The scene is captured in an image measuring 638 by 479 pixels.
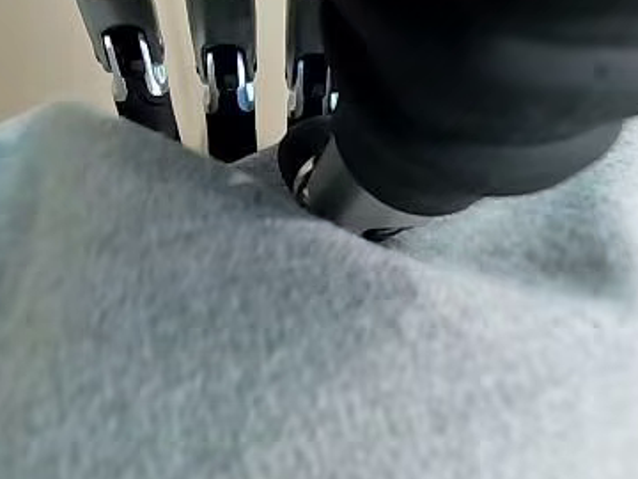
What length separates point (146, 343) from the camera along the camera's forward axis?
9.6cm

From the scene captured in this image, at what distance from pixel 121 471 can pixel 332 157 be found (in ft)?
0.200

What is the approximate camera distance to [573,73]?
6.3 cm

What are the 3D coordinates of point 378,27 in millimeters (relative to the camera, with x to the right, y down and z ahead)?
(7, -25, 66)

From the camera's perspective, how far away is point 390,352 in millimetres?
98

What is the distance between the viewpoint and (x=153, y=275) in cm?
10.1

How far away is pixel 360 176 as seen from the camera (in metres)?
0.090

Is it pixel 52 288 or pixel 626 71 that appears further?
pixel 52 288

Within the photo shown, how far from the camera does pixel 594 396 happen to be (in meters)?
0.105

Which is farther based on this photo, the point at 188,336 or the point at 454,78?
the point at 188,336

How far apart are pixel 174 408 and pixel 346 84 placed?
0.059m

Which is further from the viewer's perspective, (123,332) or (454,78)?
(123,332)

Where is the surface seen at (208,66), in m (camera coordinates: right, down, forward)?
(-0.032, -0.049, 0.154)

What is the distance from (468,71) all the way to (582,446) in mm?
72

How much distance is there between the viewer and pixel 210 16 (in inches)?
5.56

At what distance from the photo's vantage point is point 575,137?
7.3 centimetres

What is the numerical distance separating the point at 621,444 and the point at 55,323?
102 millimetres

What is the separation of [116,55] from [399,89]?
9.5cm

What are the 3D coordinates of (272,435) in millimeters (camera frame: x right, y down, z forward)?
(-8, 31, 90)

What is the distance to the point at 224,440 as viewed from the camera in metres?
0.089
